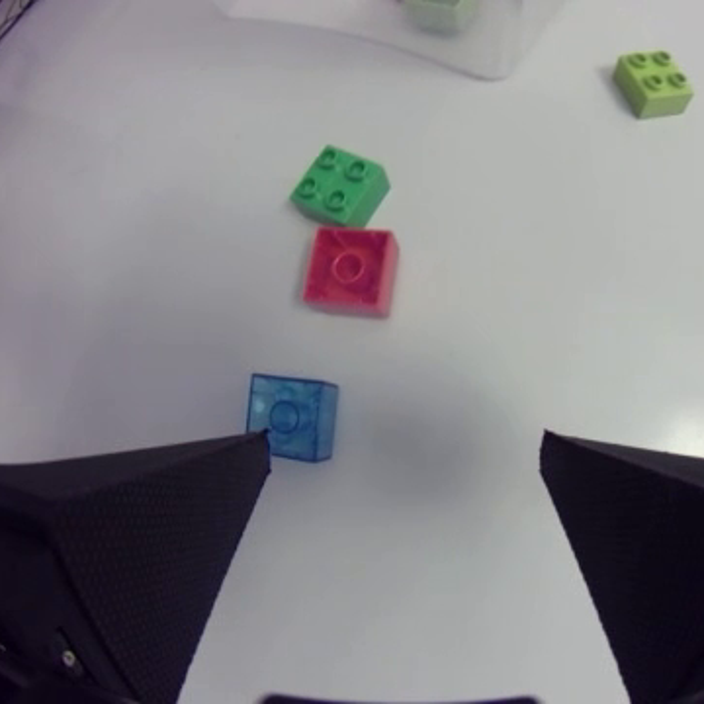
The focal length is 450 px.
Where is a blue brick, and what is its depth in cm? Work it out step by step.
Location: (292, 415)
Opposite edges: (286, 458), (295, 378)
Size in pixels = sqrt((295 - 286)**2 + (458 - 378)**2) = 81 px
Actual size ~ 3.2 cm
Distance = focal length * actual size / size in pixels = 450 * 3.2 / 81 = 17.8 cm
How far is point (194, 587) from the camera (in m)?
0.06
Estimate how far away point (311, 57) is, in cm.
22.9
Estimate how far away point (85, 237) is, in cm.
23.2
